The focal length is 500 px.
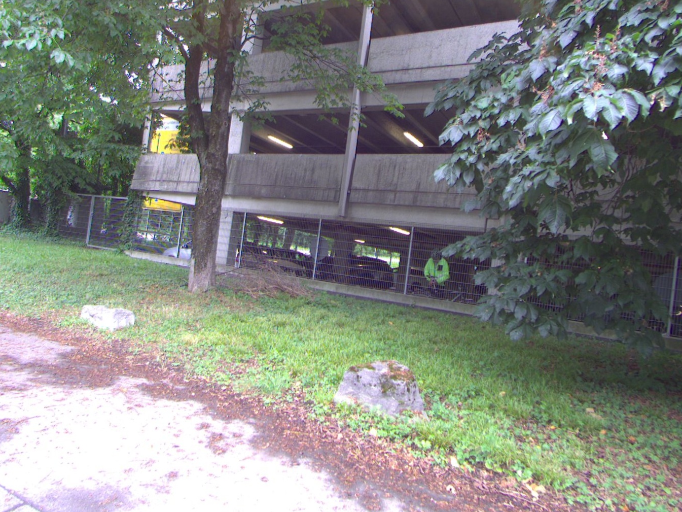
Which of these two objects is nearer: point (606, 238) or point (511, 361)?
point (606, 238)

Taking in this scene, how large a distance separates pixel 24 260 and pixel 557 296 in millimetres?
10984

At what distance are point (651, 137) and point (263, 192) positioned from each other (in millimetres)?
11436

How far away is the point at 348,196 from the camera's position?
12652mm

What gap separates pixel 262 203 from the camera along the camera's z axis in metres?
14.0

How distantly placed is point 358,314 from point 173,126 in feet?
80.9

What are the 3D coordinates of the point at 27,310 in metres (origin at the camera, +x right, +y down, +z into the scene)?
(-4.29, 0.72, 6.58)

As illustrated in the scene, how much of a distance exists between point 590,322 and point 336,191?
837cm

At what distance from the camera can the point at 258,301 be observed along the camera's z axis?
8754mm

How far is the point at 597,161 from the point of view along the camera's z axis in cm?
317

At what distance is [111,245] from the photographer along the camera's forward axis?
20162mm

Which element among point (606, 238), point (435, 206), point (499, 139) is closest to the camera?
point (499, 139)

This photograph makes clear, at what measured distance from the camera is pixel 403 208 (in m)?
12.0

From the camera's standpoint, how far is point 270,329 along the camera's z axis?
664 cm

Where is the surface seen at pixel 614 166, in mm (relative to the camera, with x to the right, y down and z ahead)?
(1418, -452, 2711)

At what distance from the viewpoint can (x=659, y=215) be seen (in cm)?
446

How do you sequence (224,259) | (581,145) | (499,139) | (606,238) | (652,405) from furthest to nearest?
(224,259) > (652,405) > (606,238) > (499,139) > (581,145)

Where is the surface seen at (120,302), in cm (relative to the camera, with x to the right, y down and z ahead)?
(-342, 69, 757)

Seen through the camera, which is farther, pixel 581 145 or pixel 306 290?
pixel 306 290

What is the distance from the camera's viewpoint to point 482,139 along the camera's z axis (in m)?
4.35

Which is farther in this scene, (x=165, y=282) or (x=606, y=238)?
(x=165, y=282)

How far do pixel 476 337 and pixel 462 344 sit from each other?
2.82 ft

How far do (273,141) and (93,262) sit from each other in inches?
363
